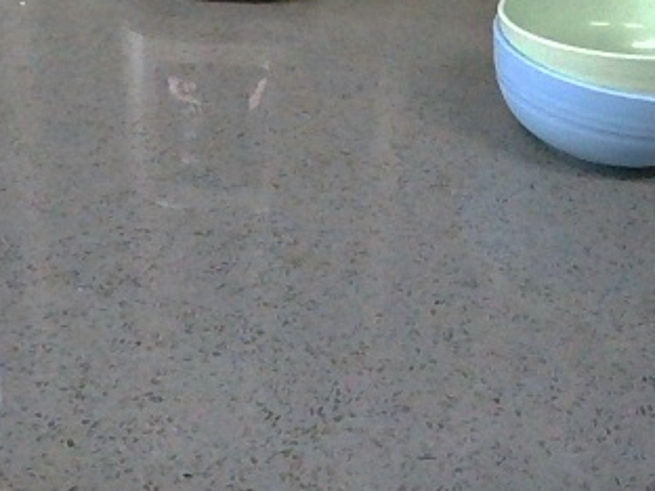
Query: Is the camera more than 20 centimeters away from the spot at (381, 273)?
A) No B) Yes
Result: B) Yes
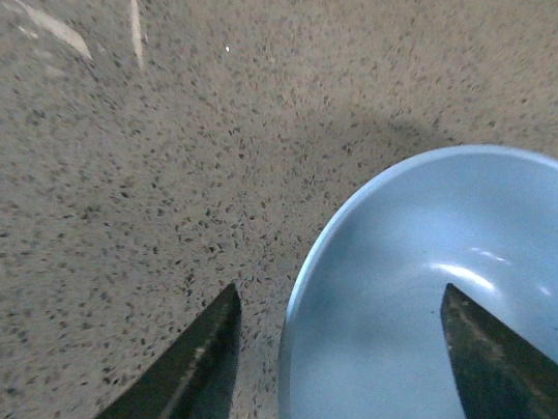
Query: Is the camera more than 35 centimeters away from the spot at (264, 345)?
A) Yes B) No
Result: B) No
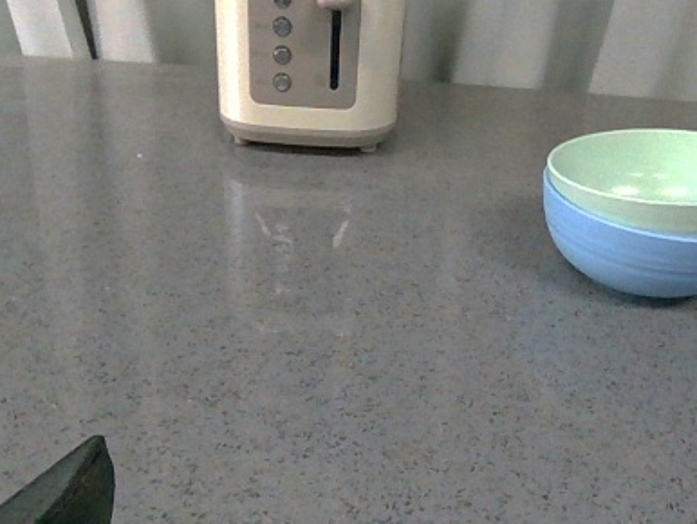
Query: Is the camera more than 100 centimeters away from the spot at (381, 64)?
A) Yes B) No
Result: B) No
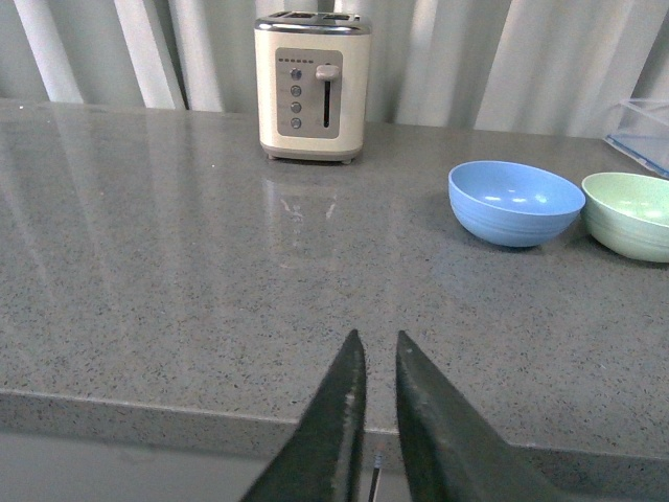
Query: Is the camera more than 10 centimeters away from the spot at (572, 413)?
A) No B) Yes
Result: B) Yes
